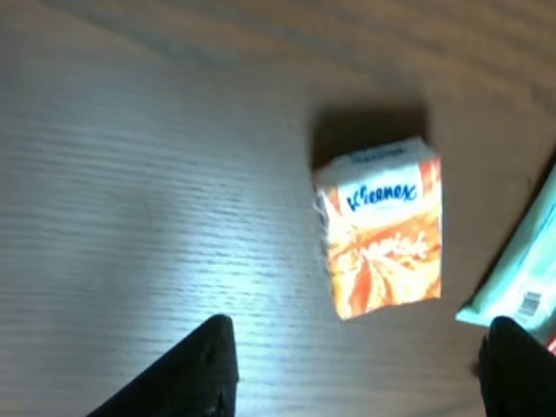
1. One statement says the tissue pack is right of the image centre; another says it is left. Which should be accepted, the first or the second?
the first
2. Assuming grippers parked at each side edge of the image and the closer one picks things up, will the left gripper pick up the tissue pack?
no
